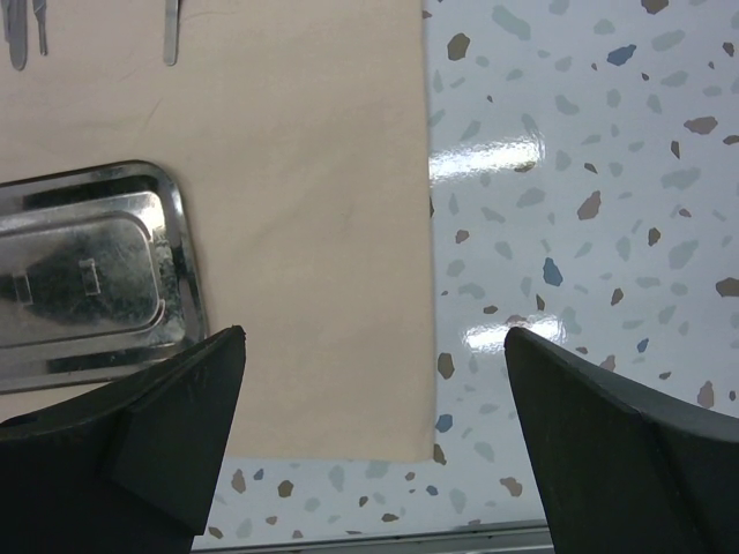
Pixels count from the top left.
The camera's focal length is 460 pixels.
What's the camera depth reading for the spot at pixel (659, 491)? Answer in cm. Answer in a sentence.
The spot at pixel (659, 491) sits about 6.8cm away.
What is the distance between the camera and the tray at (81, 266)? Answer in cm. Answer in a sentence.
It's 35.6cm away.
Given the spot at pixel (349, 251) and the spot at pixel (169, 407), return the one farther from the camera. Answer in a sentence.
The spot at pixel (349, 251), it's more distant.
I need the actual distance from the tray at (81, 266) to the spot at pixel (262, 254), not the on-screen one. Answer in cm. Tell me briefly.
About 14.9cm.
